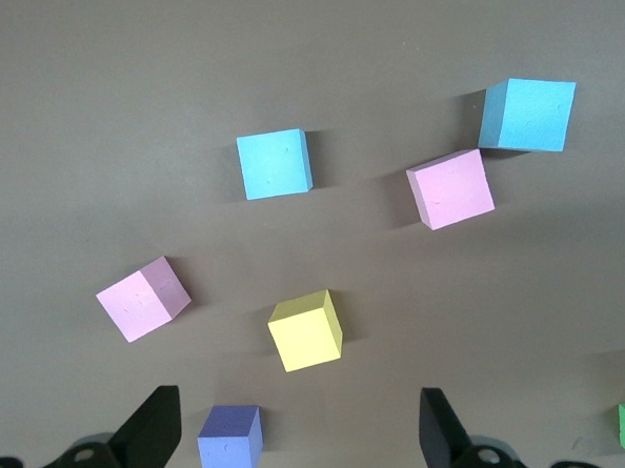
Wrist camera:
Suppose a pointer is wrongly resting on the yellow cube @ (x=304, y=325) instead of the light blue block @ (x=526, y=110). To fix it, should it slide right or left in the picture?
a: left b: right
b
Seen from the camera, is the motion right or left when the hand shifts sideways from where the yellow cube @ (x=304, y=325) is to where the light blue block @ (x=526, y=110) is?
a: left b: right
b
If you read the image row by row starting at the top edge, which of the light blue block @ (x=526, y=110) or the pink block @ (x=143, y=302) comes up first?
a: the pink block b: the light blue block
b
